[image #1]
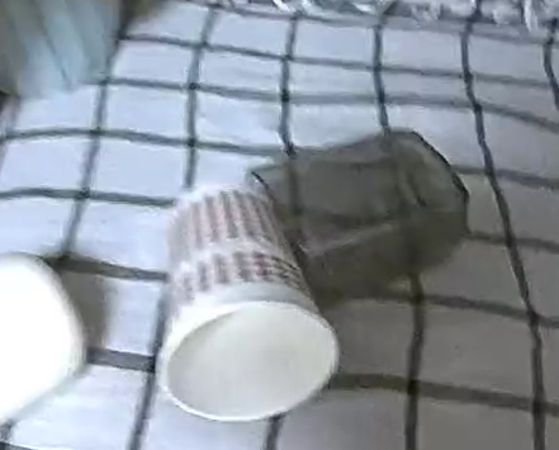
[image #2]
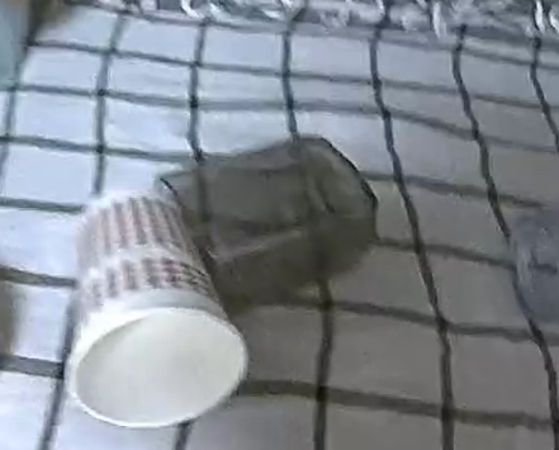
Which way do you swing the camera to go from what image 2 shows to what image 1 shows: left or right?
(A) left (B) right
(A) left
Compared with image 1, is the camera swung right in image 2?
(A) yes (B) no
(A) yes
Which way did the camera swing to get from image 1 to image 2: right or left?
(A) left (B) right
(B) right
